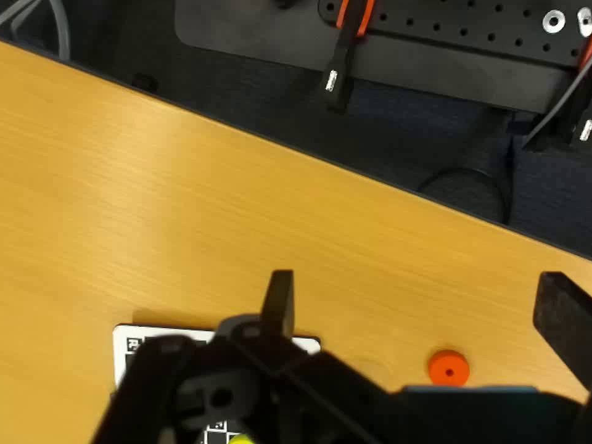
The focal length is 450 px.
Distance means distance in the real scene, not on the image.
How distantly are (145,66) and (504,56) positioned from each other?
119.4cm

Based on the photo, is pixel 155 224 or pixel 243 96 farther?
pixel 243 96

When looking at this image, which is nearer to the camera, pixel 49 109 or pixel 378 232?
pixel 378 232

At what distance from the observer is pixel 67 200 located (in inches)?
17.89

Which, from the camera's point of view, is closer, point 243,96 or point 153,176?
point 153,176

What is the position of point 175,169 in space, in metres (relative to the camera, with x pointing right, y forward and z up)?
(-0.110, 0.426, 0.048)

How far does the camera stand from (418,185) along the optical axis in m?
1.294

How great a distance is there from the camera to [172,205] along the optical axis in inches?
17.10

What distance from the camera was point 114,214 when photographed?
448 mm

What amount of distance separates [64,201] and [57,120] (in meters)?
0.076

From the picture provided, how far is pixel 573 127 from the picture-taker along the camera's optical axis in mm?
394

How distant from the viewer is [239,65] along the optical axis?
1325 millimetres

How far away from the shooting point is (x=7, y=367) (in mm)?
513

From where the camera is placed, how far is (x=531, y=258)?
1.242 ft

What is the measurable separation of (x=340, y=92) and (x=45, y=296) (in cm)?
36.2

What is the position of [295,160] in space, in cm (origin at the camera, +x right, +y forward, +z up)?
(0.0, 40.2, 5.5)

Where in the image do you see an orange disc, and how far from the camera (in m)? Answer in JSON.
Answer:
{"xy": [449, 367], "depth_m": 0.406}

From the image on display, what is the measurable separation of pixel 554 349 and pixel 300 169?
0.288 metres
